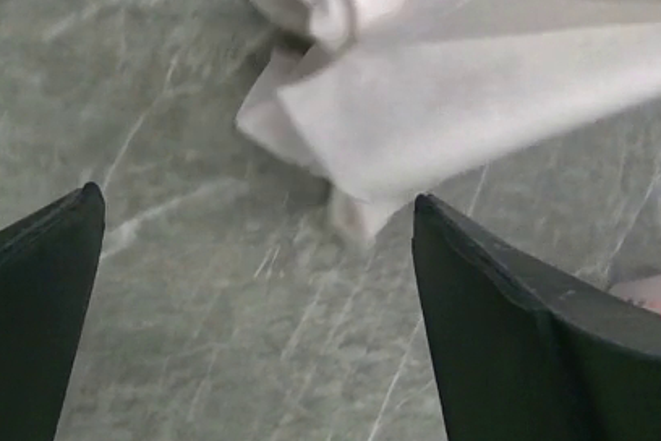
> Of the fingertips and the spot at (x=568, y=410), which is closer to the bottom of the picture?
The spot at (x=568, y=410)
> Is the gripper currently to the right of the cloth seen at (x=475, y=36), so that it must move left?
No
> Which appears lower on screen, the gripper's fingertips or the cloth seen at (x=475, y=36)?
The gripper's fingertips
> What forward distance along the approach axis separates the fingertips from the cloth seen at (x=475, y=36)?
Roughly 11.6 centimetres
